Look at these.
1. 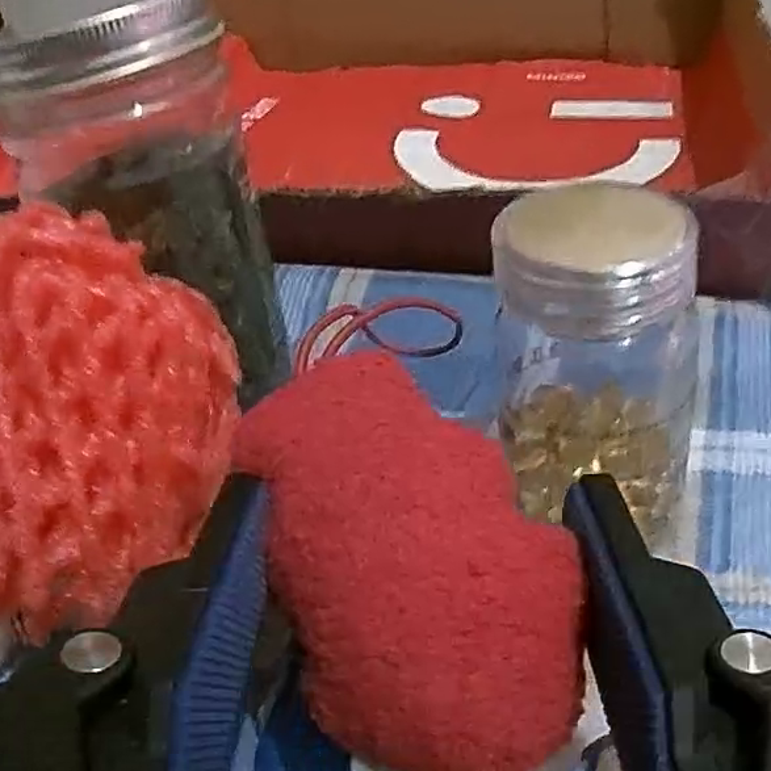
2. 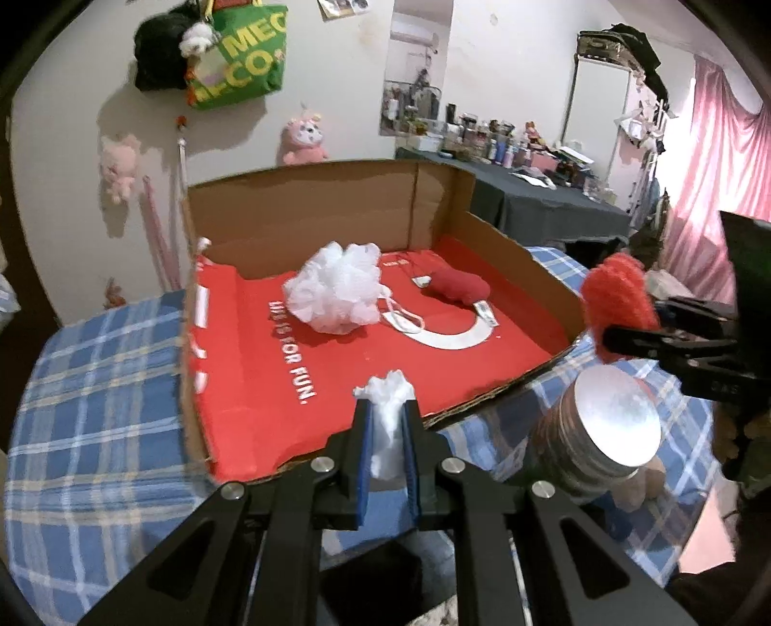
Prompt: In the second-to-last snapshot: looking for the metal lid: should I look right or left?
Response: right

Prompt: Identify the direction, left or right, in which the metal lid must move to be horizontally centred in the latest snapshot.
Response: left

